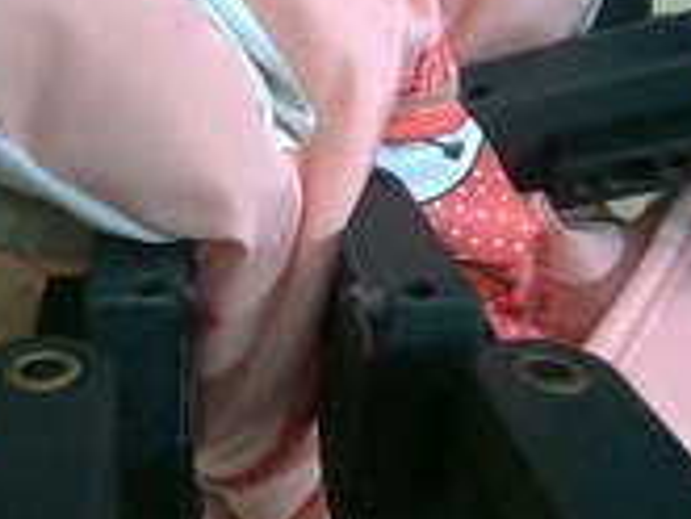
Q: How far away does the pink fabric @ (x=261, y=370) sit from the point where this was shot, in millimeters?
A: 93 mm
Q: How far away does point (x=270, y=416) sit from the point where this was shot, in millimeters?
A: 97 mm
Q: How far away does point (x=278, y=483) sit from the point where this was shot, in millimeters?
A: 101 mm
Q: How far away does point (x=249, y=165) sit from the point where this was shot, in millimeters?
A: 80 mm
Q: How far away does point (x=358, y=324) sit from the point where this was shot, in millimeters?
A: 80 mm
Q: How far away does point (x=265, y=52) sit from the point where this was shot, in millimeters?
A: 80 mm
